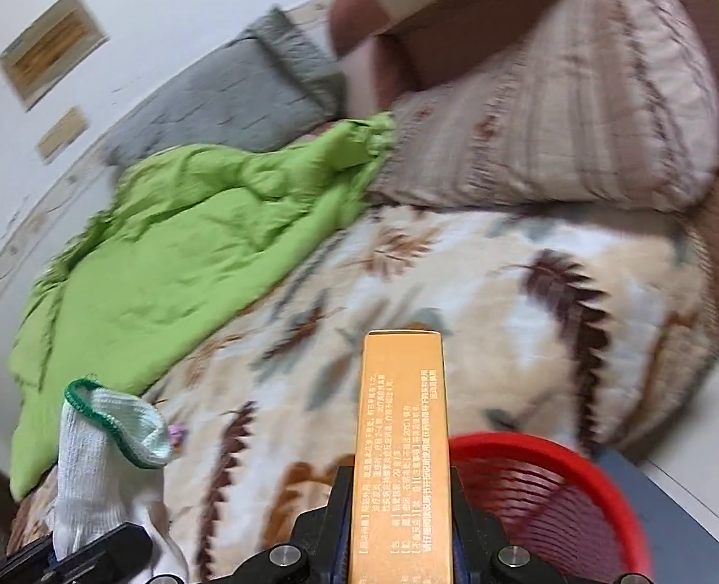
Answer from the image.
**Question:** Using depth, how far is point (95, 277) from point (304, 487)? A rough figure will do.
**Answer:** 88 centimetres

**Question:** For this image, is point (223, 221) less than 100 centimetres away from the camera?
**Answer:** yes

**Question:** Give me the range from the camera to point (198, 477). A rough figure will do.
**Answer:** 38 centimetres

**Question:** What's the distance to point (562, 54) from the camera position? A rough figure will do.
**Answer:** 37 centimetres

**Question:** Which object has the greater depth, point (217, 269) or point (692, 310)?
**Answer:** point (217, 269)

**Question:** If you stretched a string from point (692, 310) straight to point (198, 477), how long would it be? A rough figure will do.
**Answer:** 55 centimetres

